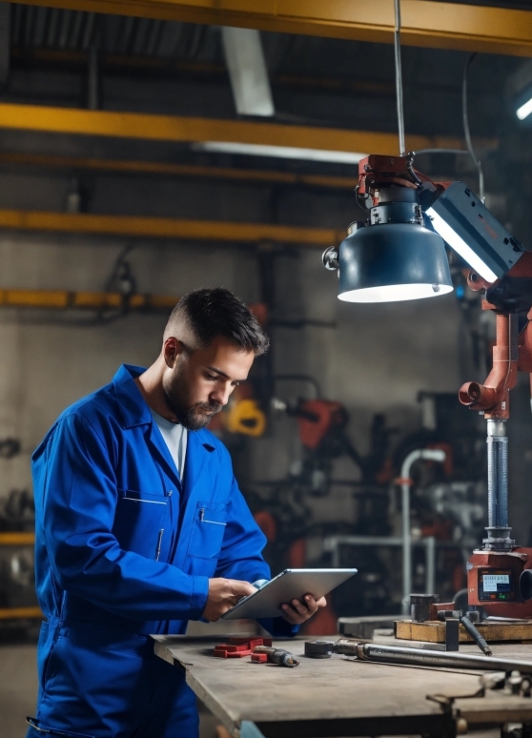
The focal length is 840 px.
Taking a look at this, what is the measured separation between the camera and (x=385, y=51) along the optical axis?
4.50 metres

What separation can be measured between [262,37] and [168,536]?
3.10 m

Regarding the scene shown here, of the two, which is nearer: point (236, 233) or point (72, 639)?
point (72, 639)

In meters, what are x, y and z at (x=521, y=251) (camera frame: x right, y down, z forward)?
(0.61, -0.28, 2.02)

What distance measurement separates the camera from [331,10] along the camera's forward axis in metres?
2.58

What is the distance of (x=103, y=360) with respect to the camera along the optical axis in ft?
14.6

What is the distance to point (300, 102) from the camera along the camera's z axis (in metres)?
4.57

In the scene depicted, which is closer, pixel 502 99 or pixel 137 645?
pixel 137 645

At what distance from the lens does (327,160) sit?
163 inches

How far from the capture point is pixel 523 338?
6.90 ft

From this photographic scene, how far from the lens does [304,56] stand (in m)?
4.46

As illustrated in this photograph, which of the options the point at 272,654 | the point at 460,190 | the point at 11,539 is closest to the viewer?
the point at 272,654

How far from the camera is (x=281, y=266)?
468 cm

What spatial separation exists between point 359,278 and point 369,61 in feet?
10.3

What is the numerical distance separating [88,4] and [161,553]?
1638mm

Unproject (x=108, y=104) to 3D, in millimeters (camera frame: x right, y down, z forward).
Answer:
(-825, -1384, 4408)

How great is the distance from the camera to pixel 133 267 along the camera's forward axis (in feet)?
14.8

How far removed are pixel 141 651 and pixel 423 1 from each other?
2.07m

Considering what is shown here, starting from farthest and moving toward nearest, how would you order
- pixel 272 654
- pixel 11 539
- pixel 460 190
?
pixel 11 539, pixel 460 190, pixel 272 654

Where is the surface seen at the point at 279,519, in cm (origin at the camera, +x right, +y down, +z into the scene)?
(7, 80, 448)

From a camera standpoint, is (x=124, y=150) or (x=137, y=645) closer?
(x=137, y=645)

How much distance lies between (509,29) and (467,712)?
224 centimetres

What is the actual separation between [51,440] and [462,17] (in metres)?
1.84
